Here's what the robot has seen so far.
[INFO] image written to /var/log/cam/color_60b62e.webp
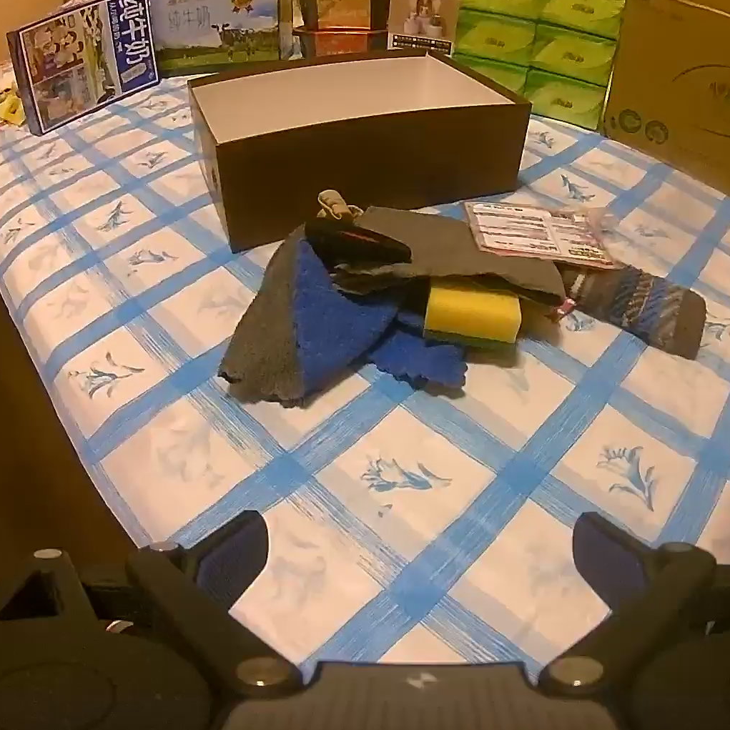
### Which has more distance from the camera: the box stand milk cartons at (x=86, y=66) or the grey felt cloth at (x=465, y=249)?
the box stand milk cartons

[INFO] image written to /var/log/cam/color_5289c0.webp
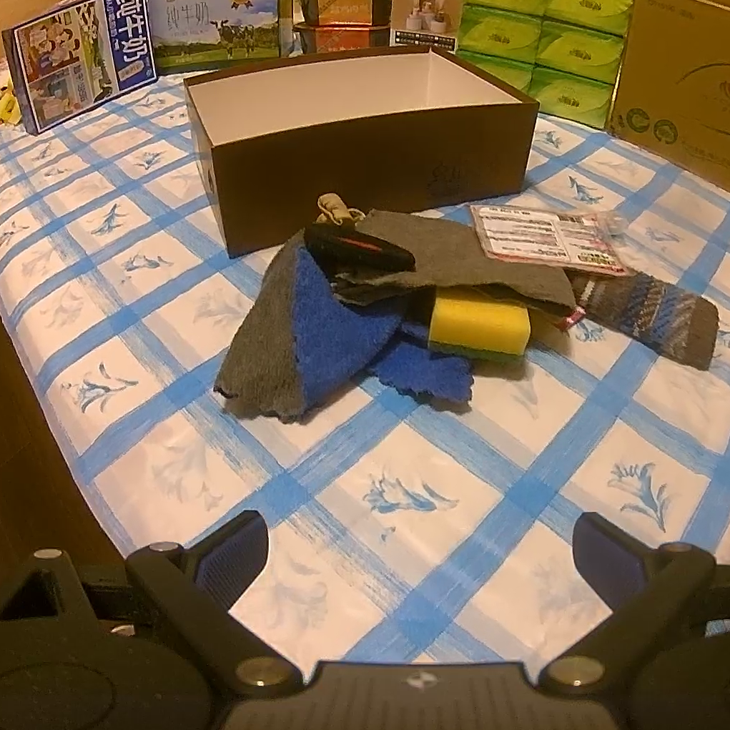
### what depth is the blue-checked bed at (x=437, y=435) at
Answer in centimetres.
approx. 36.5 cm

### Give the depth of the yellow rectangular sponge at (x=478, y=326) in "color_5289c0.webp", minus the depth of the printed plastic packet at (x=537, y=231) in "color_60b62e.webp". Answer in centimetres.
-11.6 cm

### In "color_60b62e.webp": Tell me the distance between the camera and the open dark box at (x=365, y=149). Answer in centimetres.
approx. 47.2 cm

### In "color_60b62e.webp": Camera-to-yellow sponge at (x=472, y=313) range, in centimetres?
approx. 39.1 cm

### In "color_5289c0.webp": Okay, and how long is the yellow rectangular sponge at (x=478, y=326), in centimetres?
approx. 7.3 cm

